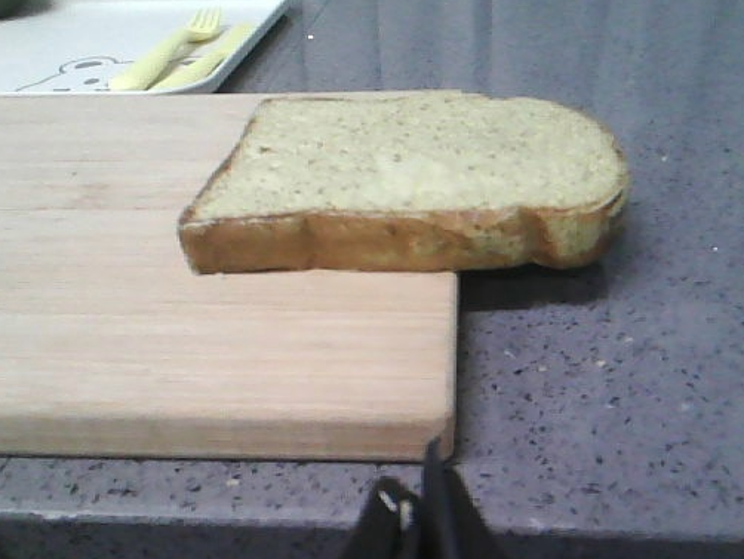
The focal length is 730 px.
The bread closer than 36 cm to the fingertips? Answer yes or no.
yes
